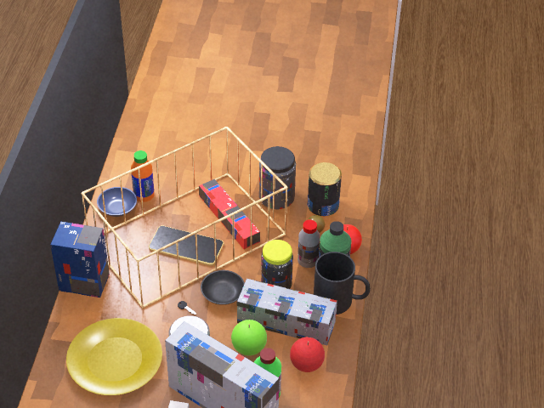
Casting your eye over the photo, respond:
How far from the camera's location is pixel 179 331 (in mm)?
2206

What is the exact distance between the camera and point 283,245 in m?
2.42

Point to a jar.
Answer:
[277, 263]

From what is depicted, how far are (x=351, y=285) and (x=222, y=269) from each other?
0.31m

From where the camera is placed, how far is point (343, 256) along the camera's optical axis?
95.11 inches

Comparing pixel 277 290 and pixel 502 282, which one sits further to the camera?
pixel 502 282

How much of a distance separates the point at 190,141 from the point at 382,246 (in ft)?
3.62

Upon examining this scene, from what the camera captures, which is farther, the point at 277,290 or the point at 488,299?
the point at 488,299

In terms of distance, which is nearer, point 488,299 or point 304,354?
point 304,354

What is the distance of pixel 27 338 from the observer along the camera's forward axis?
9.382 feet

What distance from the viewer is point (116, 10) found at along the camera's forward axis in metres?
3.39

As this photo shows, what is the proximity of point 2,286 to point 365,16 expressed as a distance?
126.7 centimetres

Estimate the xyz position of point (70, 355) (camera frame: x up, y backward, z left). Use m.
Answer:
(-0.311, -2.334, 0.412)

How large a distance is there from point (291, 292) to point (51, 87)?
0.87 meters

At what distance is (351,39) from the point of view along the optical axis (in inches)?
122.22

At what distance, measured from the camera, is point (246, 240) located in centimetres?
254.9

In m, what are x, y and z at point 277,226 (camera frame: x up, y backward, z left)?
(-0.052, -2.608, -0.013)

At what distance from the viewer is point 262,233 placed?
2.60m

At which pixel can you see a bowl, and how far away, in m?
[222, 286], 2.482 m
